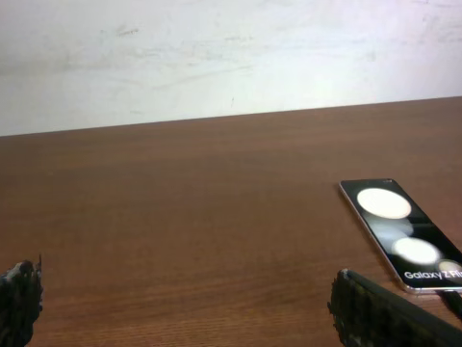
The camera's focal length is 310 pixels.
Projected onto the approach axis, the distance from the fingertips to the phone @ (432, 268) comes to 152 mm.
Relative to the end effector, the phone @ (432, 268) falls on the right.
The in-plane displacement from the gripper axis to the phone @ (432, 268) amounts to 227 mm to the right and 135 mm down.
